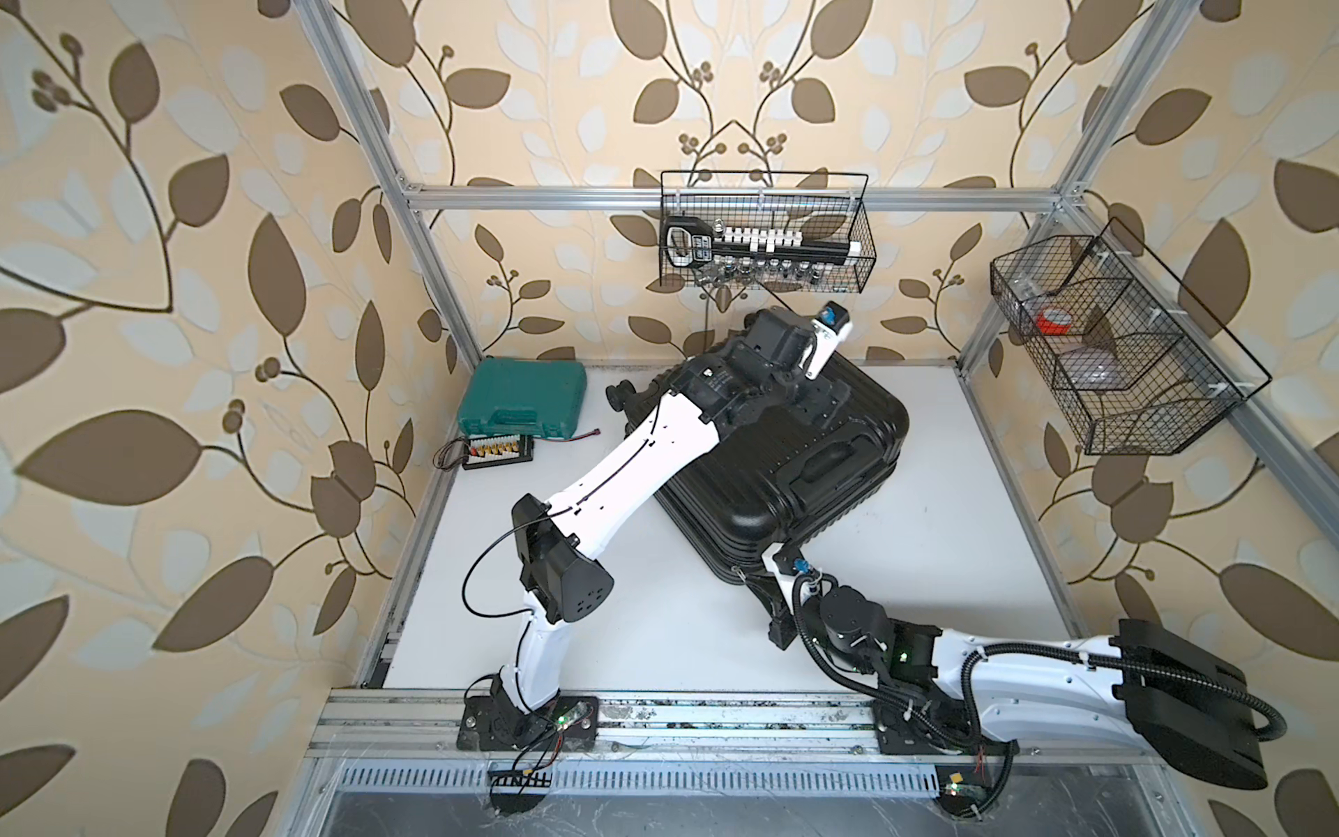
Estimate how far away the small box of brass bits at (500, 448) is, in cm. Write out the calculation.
Real size ≈ 13.8 cm
Edges: (466, 453), (534, 442)
Size in pixels = √((534 - 466)² + (453 - 442)²) = 69 px
Focal length ≈ 510 px
Depth = focal length · real size / size in pixels = 510 · 13.8 / 69 = 102.0 cm
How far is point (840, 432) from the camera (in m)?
0.84
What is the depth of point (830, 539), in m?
0.93
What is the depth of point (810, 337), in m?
0.56
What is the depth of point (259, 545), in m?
0.66
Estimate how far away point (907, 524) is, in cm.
96.2
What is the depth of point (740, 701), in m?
0.78
